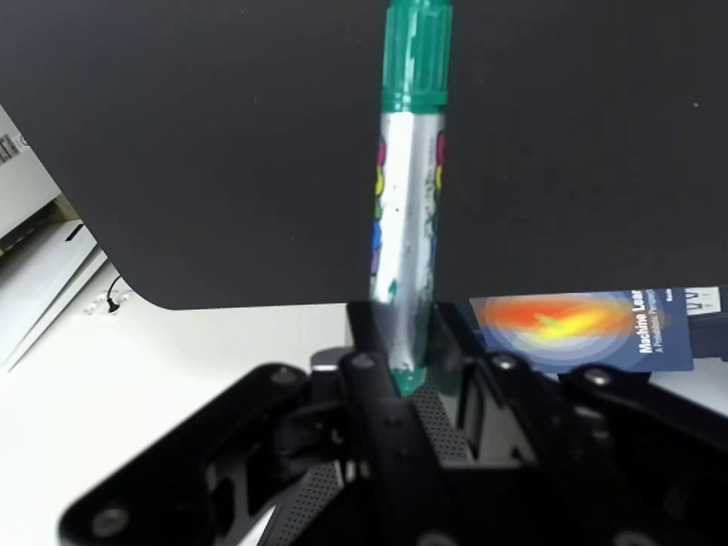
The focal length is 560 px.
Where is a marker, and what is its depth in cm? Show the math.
Position in the image: (412, 174)
Opposite edges: (375, 193), (438, 197)
Span in pixels = √((438 − 375)² + (197 − 193)²) = 63 px
Physical span ≈ 1.8 cm
Depth = focal length × physical span ÷ span in pixels = 560 × 1.8 ÷ 63 = 16.0 cm
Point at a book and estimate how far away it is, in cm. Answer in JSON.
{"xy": [583, 330], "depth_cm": 70.4}
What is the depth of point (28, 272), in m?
1.78
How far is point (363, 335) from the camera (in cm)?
14.5
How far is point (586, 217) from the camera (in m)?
0.37
